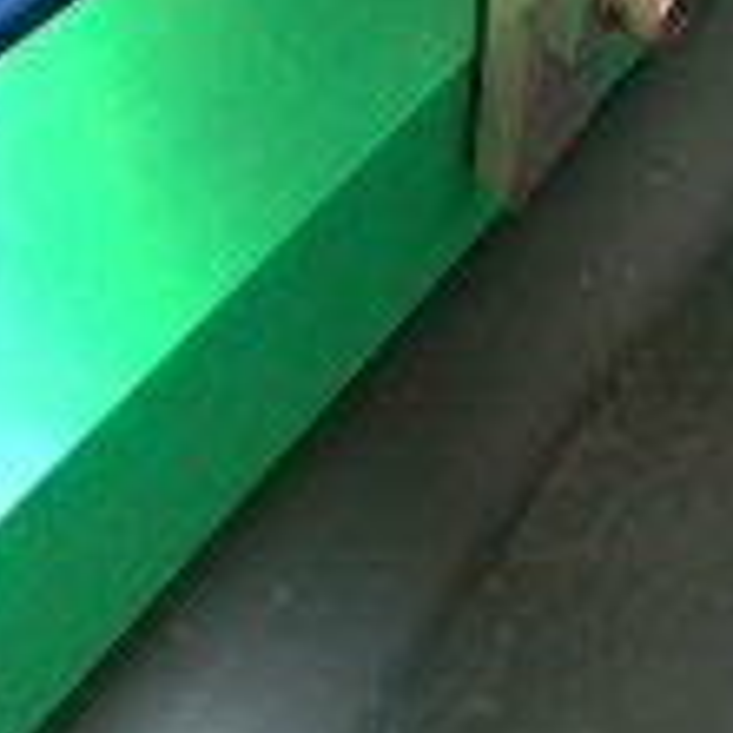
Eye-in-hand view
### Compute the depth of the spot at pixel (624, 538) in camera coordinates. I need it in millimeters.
127

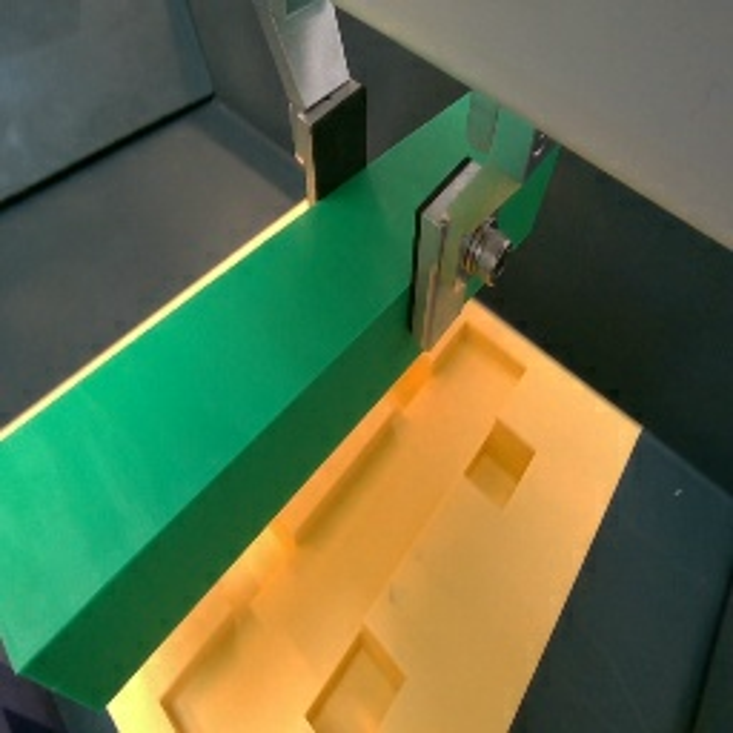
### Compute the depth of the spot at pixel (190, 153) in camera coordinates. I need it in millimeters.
434

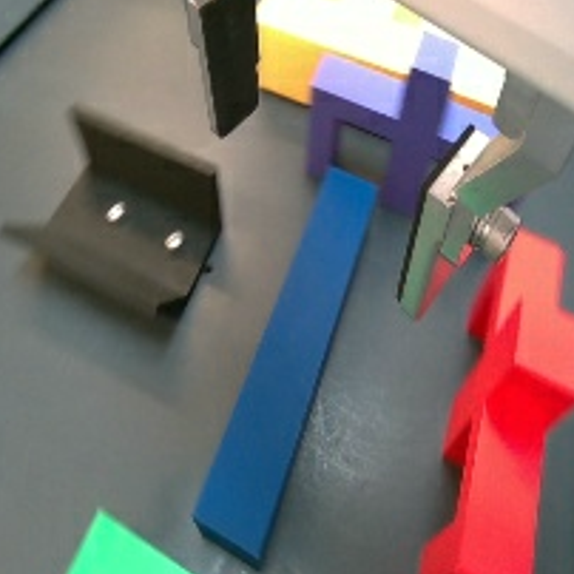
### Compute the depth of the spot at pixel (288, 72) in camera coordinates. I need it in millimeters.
382

